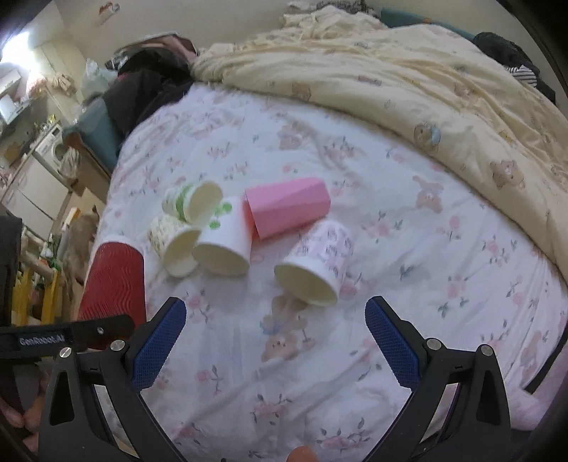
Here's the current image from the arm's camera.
**Give the pixel coordinates of a small patterned cup. If it isn't there, say "absent".**
<172, 245>

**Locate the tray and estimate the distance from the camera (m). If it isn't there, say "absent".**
absent

**How far would I have to move to get from the cream teddy-bear duvet @ <408, 89> to the spot at pixel <241, 173> in a straight line? Report lengths in m. Leave out the unit. If it isn't there, say "absent".**
0.392

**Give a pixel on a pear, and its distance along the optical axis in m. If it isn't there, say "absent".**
absent

**Estimate depth: the spot at pixel <255, 113>. Report lengths in m. Leave out the unit.**
0.460

**Give the pixel coordinates of the bed. If it isn't there, say "absent".**
<426, 284>

